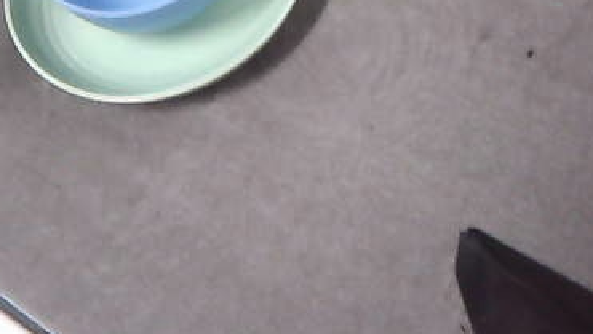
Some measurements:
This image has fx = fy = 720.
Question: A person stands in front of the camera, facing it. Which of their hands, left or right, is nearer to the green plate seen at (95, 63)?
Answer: right

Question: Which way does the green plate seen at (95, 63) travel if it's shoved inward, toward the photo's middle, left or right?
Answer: right

